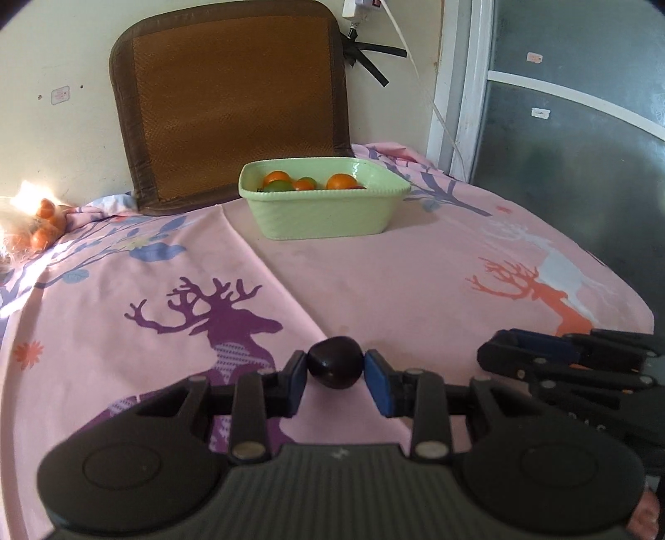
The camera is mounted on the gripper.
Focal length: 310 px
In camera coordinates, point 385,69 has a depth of 51 cm.
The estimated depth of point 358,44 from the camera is 45 cm.
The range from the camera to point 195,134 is 39 cm.
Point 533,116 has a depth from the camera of 44 cm.
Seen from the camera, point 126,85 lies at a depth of 29 cm.
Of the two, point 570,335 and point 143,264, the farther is point 143,264.
